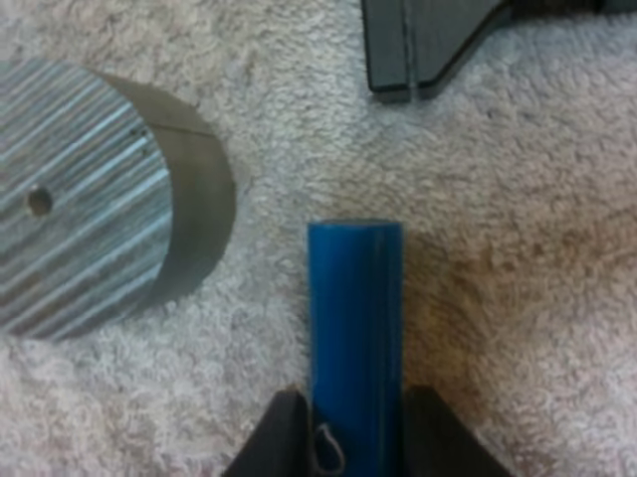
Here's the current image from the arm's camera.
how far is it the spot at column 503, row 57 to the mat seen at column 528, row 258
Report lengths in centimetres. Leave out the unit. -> 3.9
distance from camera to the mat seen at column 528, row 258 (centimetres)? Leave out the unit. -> 11.8
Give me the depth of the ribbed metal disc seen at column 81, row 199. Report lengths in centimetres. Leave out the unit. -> 10.3
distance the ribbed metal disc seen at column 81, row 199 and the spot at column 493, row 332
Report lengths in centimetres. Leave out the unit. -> 8.0
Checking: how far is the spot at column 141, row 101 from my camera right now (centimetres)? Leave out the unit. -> 10.5
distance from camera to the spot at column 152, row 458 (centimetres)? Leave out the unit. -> 13.6
